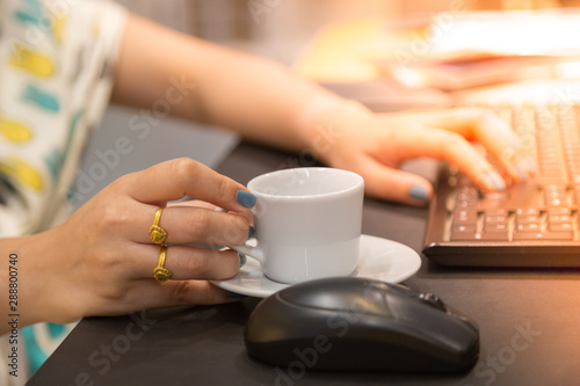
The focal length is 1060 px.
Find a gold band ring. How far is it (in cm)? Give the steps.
Pixel: (158, 230)
Edges: (158, 209), (158, 245)
Size in pixels = 245 - 209 = 36 px
Real size ≈ 1.8 cm
Depth = focal length · real size / size in pixels = 1060 · 1.8 / 36 = 53.0 cm
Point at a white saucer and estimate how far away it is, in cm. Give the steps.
Pixel: (368, 267)
Edges: (217, 285), (419, 257)
Size in pixels = √((419 - 217)² + (285 - 257)²) = 204 px
Real size ≈ 11.1 cm
Depth = focal length · real size / size in pixels = 1060 · 11.1 / 204 = 57.7 cm
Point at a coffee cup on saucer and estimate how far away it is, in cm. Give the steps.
Pixel: (306, 223)
Edges: (263, 274), (350, 172)
Size in pixels = √((350 - 263)² + (274 - 172)²) = 134 px
Real size ≈ 7.0 cm
Depth = focal length · real size / size in pixels = 1060 · 7.0 / 134 = 55.4 cm
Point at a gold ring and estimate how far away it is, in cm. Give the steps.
Pixel: (161, 268)
Edges: (161, 282), (162, 246)
Size in pixels = √((162 - 161)² + (282 - 246)²) = 36 px
Real size ≈ 1.9 cm
Depth = focal length · real size / size in pixels = 1060 · 1.9 / 36 = 55.9 cm
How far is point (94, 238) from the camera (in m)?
0.552
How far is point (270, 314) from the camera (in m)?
0.498
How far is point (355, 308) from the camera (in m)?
0.487
